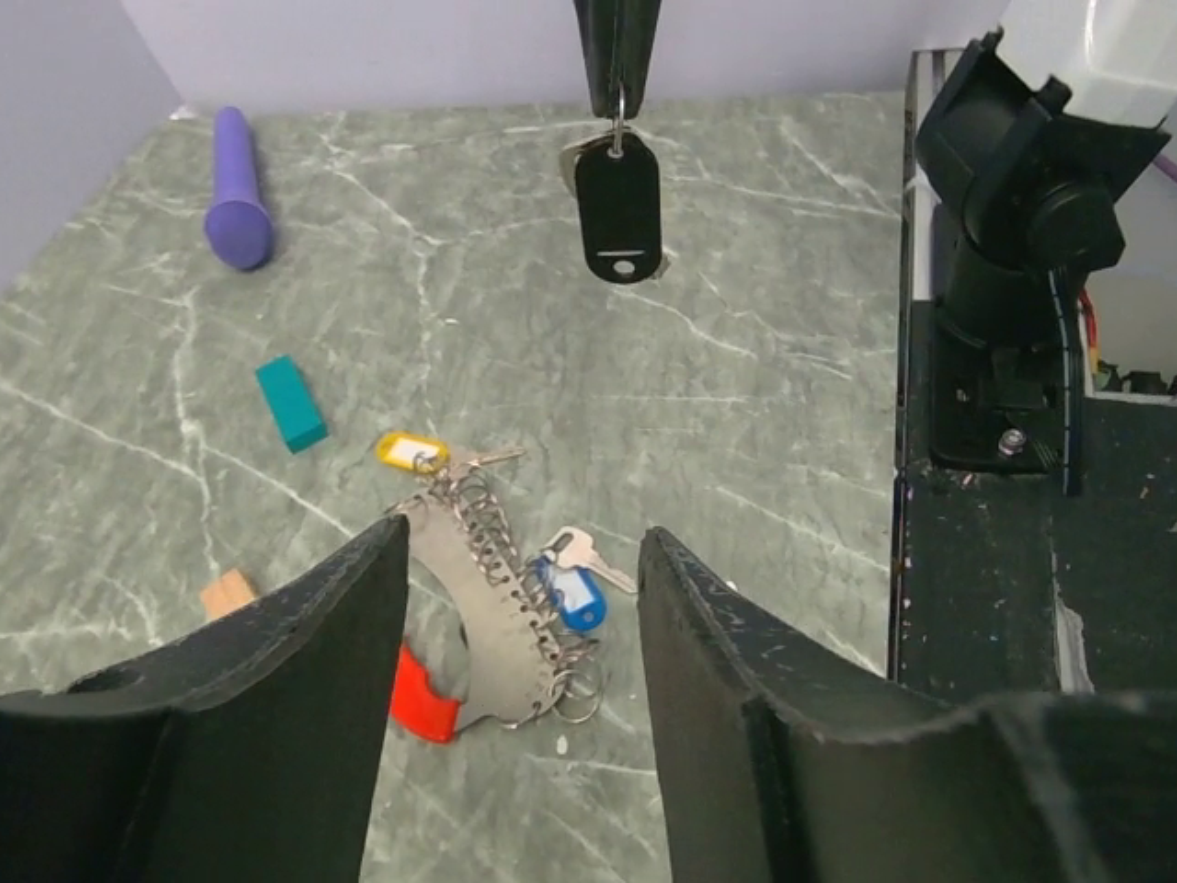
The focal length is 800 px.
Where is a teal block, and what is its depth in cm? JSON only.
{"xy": [284, 387], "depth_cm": 50.9}
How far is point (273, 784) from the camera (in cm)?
8.0
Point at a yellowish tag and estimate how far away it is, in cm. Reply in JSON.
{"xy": [409, 451], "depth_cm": 46.9}
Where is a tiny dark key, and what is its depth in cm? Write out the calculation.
Pixel: (613, 179)
Edges: (579, 209), (658, 205)
Size in the image = √((658 − 579)² + (209 − 205)²) = 79 px
Real size ≈ 2.1 cm
Distance from the camera = focal length × real size ÷ size in the image = 800 × 2.1 ÷ 79 = 21.3 cm
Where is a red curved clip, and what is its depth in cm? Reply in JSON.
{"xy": [423, 712], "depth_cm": 36.5}
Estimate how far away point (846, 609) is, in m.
0.365
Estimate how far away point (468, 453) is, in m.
0.464
